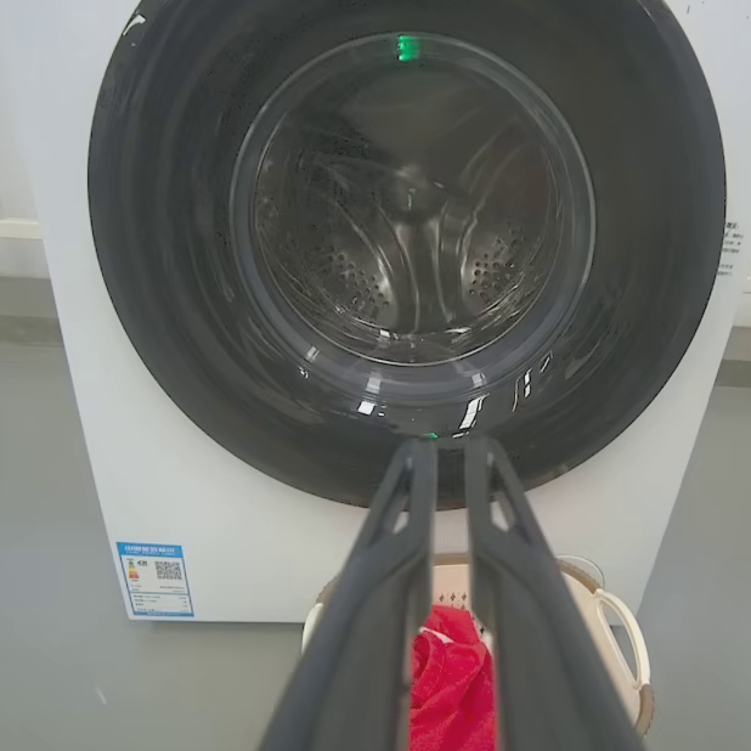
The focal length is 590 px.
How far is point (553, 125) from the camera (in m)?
0.450
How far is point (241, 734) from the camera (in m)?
0.587
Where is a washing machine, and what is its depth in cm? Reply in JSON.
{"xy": [407, 147], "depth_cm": 48.8}
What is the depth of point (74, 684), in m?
0.622
